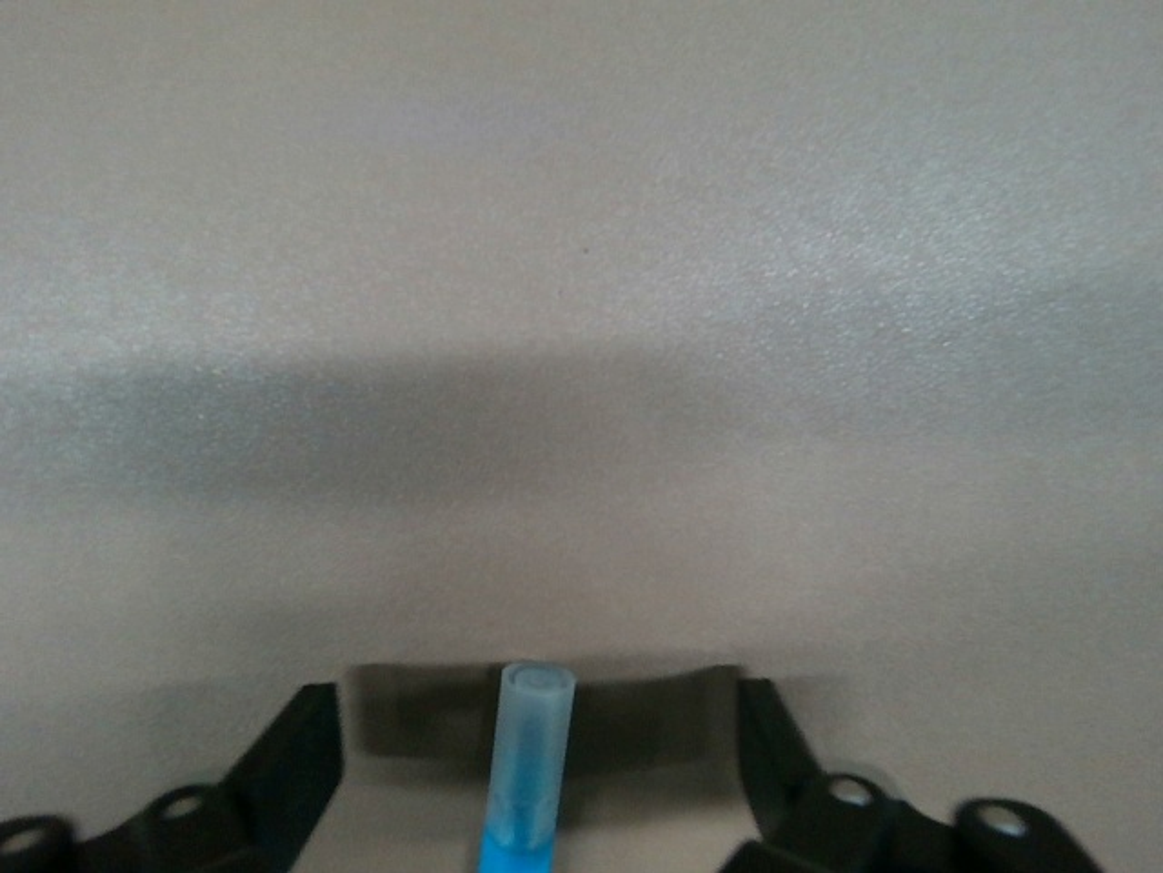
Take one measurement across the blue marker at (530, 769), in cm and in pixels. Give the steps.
Real size ≈ 1.5 cm
Endpoints: (491, 765), (563, 774)
Size in pixels = √((563 − 491)² + (774 − 765)²) = 73 px
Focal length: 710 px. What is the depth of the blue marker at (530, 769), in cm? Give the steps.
Depth = focal length × real size ÷ size in pixels = 710 × 1.5 ÷ 73 = 14.6 cm
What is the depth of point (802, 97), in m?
0.135
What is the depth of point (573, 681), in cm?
14.7
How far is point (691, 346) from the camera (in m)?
0.141
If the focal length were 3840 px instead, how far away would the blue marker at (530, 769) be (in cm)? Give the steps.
Depth = focal length × real size ÷ size in pixels = 3840 × 1.5 ÷ 73 = 78.9 cm
